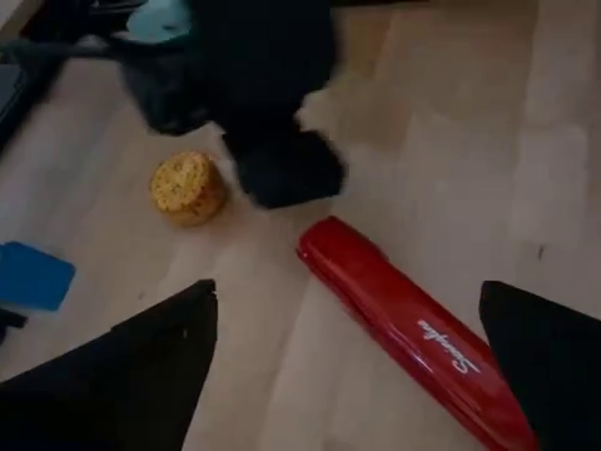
Input: Is the fingertip distance to the red stapler located at 411,328 shorter than 0.2m? Yes or no?
Output: yes
